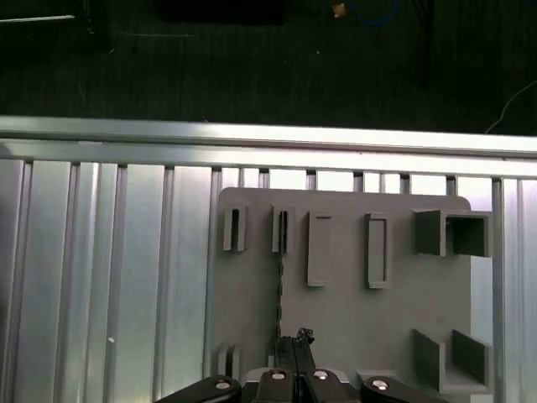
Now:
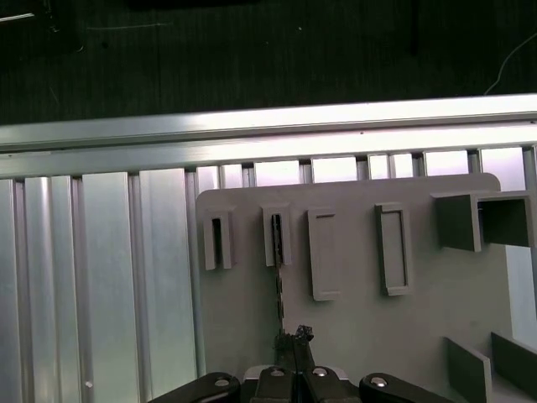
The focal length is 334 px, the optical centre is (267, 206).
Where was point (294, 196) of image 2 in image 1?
[300, 199]
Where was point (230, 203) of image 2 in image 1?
[246, 199]
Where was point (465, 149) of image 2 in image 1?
[444, 175]
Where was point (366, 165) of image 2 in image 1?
[361, 180]
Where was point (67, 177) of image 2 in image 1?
[115, 165]
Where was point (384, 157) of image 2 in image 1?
[377, 175]
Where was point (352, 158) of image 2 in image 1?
[351, 173]
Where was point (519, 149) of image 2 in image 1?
[490, 179]
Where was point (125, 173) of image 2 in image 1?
[163, 166]
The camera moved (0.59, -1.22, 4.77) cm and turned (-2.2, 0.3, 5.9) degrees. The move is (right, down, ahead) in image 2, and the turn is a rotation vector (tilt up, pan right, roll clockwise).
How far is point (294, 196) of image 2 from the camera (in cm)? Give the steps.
Match in image 1: (300, 199)
Lens distortion: small
With the camera's turn undone = (300, 199) rotated by (2.2, -0.3, -5.9) degrees = (297, 183)
Parallax in y = 183 - 196 = -13 px
Pixels from centre = 183 - 206 = -23 px
Depth = (focal length * move down - pixels from centre * move ahead) / parallax = (334 * (-1.22) - (-23) * 4.77) / (-13) = (-407.48 - (-109.71)) / (-13) = -297.77 / (-13) = 22.9 cm
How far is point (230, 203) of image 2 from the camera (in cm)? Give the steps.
Match in image 1: (246, 199)
Lens distortion: small
With the camera's turn undone = (246, 199) rotated by (2.2, -0.3, -5.9) degrees = (243, 188)
Parallax in y = 188 - 203 = -15 px
Pixels from centre = 188 - 206 = -18 px
Depth = (focal length * move down - pixels from centre * move ahead) / parallax = (334 * (-1.22) - (-18) * 4.77) / (-15) = (-407.48 - (-85.86)) / (-15) = -321.62 / (-15) = 21.4 cm
